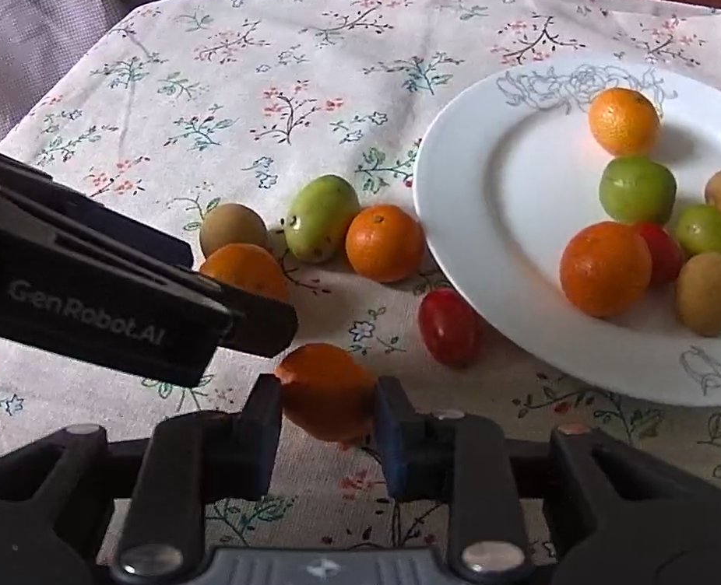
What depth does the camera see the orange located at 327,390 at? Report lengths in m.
0.136 metres
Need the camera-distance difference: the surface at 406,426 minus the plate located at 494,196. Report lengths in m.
-0.128 metres
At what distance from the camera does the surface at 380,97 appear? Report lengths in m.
0.290 metres
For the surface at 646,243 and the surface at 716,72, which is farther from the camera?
the surface at 716,72
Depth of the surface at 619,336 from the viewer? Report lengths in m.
0.180 metres
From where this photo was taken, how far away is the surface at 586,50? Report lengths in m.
0.295 metres
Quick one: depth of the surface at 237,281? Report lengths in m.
0.189 metres
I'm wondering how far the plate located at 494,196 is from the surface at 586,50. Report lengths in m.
0.139 metres
